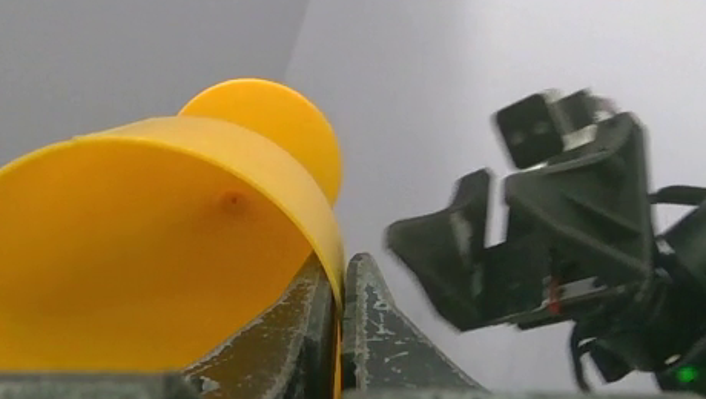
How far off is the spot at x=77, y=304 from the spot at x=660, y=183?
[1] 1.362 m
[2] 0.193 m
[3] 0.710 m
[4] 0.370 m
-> [3] 0.710 m
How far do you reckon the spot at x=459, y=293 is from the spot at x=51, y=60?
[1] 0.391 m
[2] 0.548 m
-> [2] 0.548 m
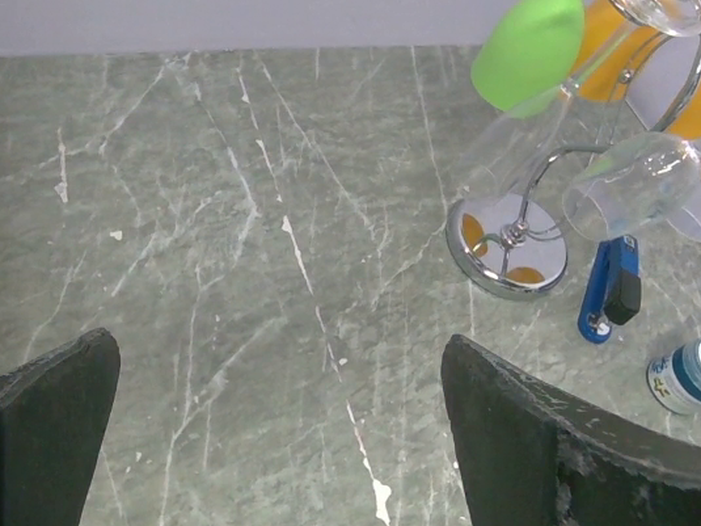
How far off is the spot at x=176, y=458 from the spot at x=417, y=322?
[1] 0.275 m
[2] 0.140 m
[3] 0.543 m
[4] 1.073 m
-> [1] 0.275 m
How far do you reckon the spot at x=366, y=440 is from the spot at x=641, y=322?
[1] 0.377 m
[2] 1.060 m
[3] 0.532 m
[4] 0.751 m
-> [1] 0.377 m
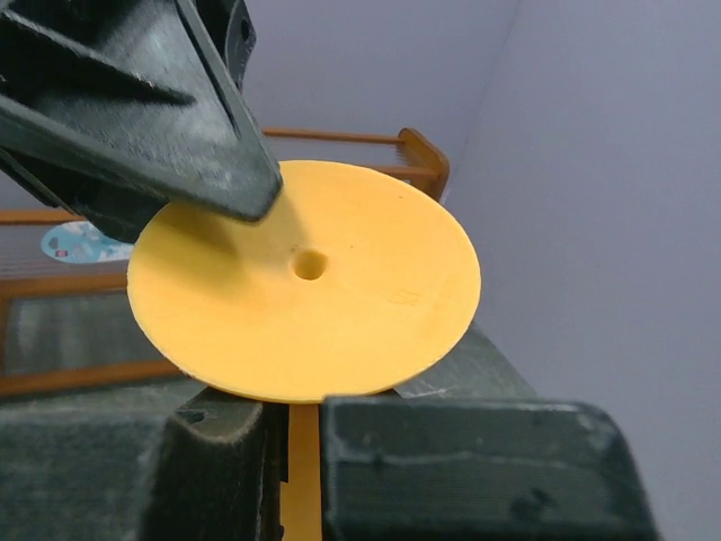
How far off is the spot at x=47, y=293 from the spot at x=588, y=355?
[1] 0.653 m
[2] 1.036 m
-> [1] 0.653 m
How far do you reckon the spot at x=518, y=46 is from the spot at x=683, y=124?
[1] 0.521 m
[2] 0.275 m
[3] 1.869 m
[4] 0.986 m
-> [2] 0.275 m
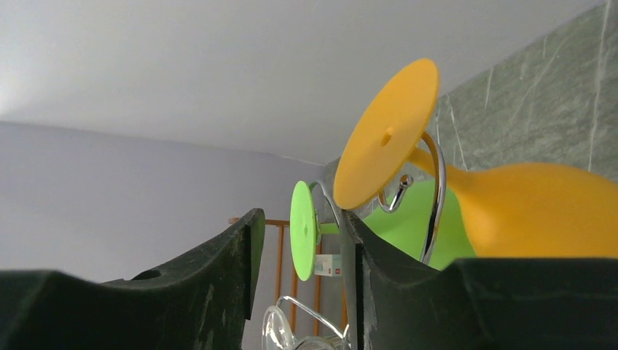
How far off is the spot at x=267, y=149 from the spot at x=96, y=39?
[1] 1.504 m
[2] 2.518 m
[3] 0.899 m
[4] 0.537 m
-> [4] 0.537 m
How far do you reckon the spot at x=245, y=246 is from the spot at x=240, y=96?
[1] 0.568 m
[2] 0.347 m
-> [1] 0.568 m
